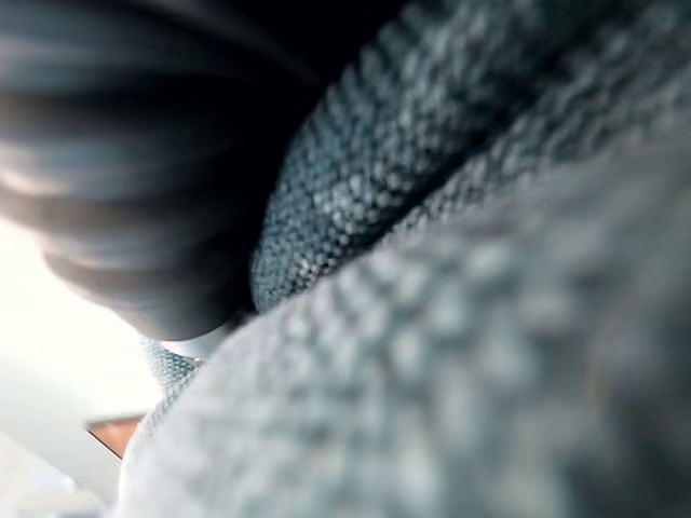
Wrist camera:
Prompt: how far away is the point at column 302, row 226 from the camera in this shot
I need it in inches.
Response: The point at column 302, row 226 sits about 3.1 in away.

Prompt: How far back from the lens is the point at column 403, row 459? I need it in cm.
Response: I'd estimate 6.2 cm.

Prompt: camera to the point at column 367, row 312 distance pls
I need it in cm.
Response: It's roughly 8.2 cm from the lens.

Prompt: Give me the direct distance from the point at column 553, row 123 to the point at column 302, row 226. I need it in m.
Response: About 0.072 m, straight-line.

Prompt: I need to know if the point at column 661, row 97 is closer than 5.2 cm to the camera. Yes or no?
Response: no

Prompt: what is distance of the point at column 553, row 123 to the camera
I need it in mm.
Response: 86 mm from the camera.

